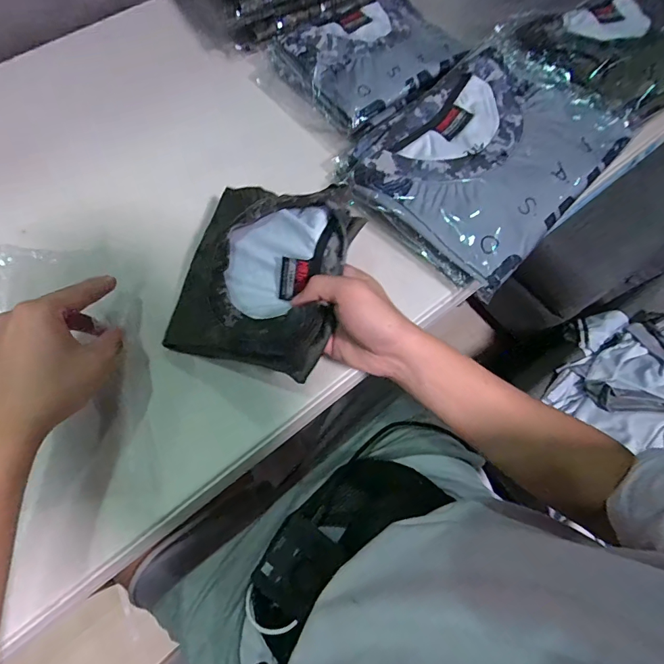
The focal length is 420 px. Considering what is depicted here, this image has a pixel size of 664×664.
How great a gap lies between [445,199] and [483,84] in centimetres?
15.4

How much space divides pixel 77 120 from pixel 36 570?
0.479 m

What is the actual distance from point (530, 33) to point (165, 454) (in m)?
0.614

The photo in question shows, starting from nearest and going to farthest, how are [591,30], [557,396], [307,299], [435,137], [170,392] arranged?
[307,299], [170,392], [435,137], [591,30], [557,396]

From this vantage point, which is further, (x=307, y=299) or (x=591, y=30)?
(x=591, y=30)

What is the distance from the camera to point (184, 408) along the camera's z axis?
0.399 m

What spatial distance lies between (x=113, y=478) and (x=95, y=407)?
0.226 feet

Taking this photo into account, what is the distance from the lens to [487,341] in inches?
49.03

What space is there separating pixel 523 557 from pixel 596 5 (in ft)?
1.960

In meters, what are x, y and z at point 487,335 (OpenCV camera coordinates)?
(0.456, 0.011, 1.235)

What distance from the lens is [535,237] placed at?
424 millimetres

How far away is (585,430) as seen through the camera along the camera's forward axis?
369 millimetres

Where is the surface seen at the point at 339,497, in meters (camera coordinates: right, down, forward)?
(0.008, 0.195, 0.498)

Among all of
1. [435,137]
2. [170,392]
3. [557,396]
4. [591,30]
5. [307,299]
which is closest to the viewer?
[307,299]

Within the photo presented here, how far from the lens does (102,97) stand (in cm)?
50.1

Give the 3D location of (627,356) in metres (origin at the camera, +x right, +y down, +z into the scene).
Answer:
(0.599, 0.050, 0.857)

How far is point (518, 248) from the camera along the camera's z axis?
0.418 metres

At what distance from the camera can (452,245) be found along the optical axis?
424mm

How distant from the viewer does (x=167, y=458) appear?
0.386 meters

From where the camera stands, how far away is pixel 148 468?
1.246 ft

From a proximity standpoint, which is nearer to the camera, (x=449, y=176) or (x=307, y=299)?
(x=307, y=299)

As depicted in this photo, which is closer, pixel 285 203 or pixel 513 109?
pixel 285 203

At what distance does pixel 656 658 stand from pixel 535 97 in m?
0.502
